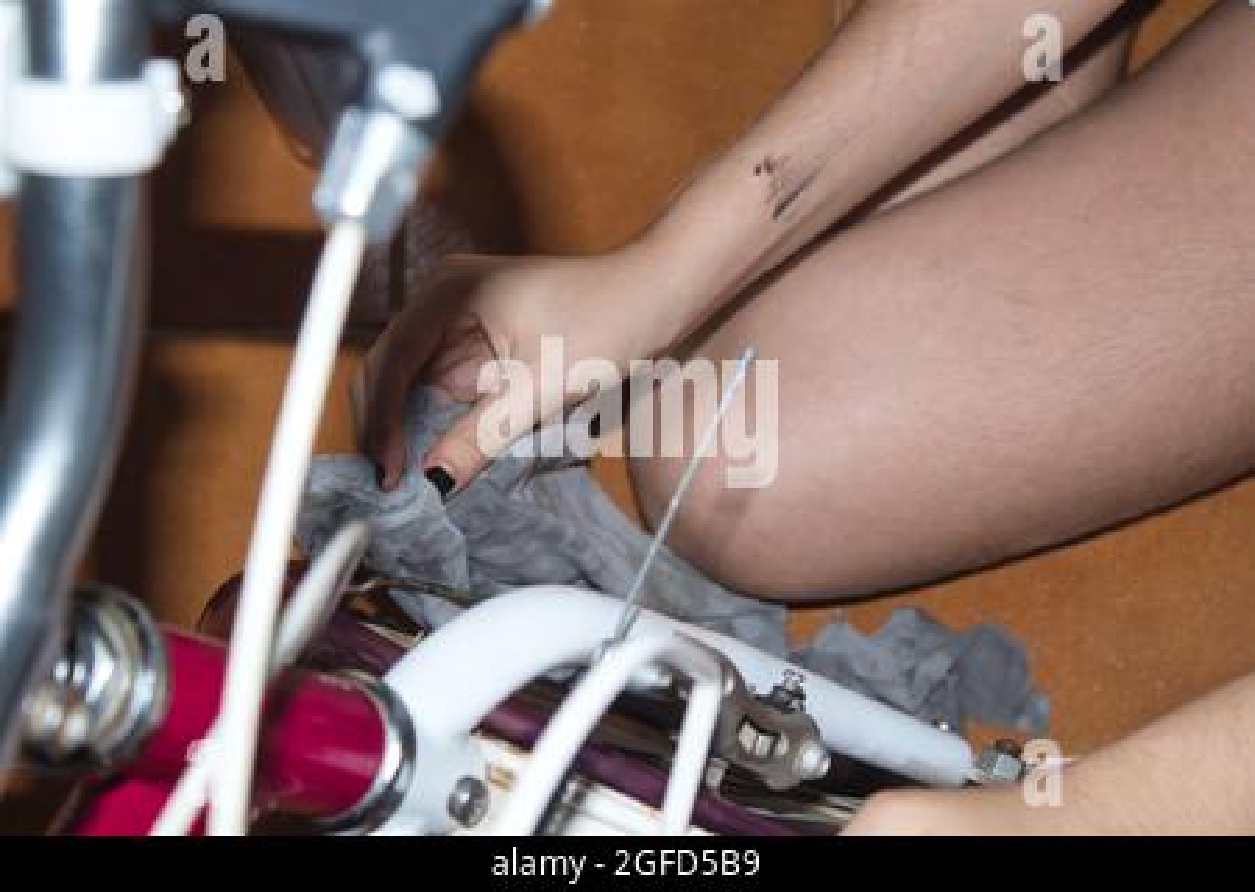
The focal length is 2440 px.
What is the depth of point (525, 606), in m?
0.900
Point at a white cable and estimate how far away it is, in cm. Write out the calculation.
Position in the image: (277, 528)
Edge pixels: (216, 834), (344, 221)
Size in the image = sqrt((344 - 216)^2 + (834 - 221)^2) = 626 px
True size ≈ 18.4 cm
Depth = focal length * true size / size in the image = 2440 * 18.4 / 626 = 71.7 cm
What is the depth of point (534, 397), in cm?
108.3
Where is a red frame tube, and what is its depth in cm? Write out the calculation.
Position in the image: (291, 748)
Edge pixels: (93, 787), (386, 726)
Size in the image = sqrt((386 - 93)^2 + (787 - 726)^2) = 299 px
True size ≈ 10.2 cm
Depth = focal length * true size / size in the image = 2440 * 10.2 / 299 = 83.2 cm
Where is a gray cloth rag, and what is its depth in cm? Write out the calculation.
Position in the image: (606, 561)
Edge pixels: (310, 472), (1047, 701)
Size in the image = sqrt((1047 - 310)^2 + (701 - 472)^2) = 772 px
True size ≈ 38.6 cm
Depth = focal length * true size / size in the image = 2440 * 38.6 / 772 = 122.0 cm
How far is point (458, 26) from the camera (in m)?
0.693
